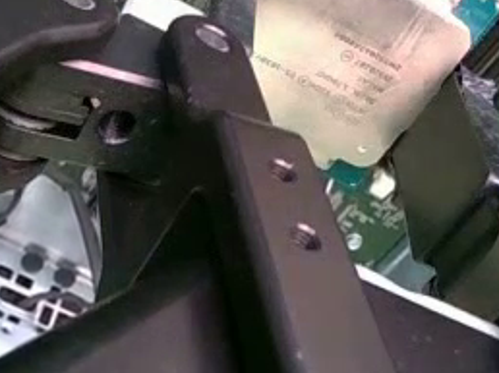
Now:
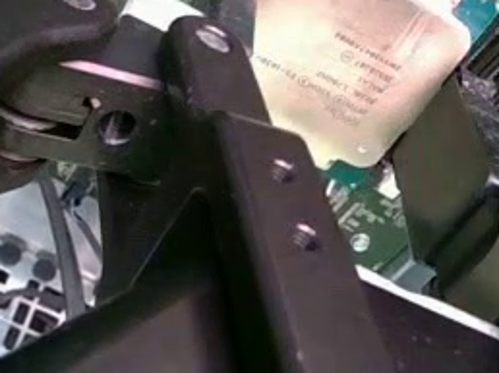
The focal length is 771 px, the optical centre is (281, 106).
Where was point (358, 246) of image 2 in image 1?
[352, 245]
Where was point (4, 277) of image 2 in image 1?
[29, 283]
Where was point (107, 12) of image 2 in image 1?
on the gripper
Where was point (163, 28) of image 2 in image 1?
on the gripper
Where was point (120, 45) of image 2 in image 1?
on the gripper
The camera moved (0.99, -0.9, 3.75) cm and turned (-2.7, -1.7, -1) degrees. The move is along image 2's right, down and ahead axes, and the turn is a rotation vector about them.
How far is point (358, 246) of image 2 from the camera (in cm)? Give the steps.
In image 1: (352, 245)
Lens distortion: small
Without the rotation = (352, 245) rotated by (2.7, 1.7, 1) degrees = (372, 210)
Parallax in y = 210 − 246 = -36 px
Pixels from centre = 210 − 106 = 104 px
Depth = (focal length × move down − pixels from centre × move ahead) ÷ parallax = (771 × (-0.9) − 104 × 3.75) ÷ (-36) = (-693.9 − 390) ÷ (-36) = -1083.9 ÷ (-36) = 30.1 cm
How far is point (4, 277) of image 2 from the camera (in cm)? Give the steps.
In image 1: (29, 283)
Lens distortion: small
Without the rotation = (29, 283) rotated by (2.7, 1.7, 1) degrees = (54, 240)
Parallax in x = 54 − 4 = 50 px
Pixels from centre = 54 − 281 = -227 px
Depth = (focal length × move right − pixels from centre × move ahead) ÷ parallax = (771 × 0.99 − (-227) × 3.75) ÷ 50 = (763.29 − (-851.25)) ÷ 50 = 1614.54 ÷ 50 = 32.3 cm
